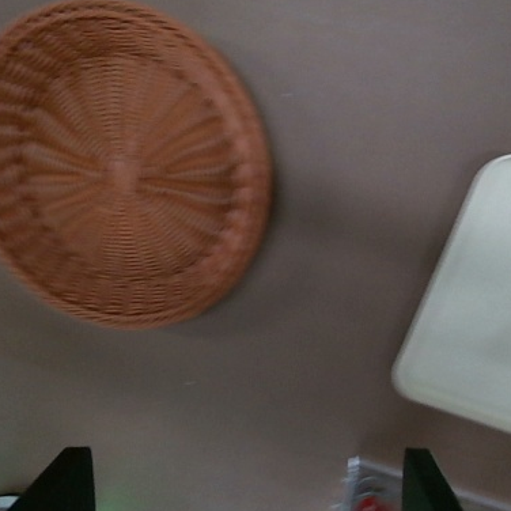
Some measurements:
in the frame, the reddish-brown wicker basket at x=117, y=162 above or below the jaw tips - above
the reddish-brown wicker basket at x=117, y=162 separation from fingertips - 41.9 cm
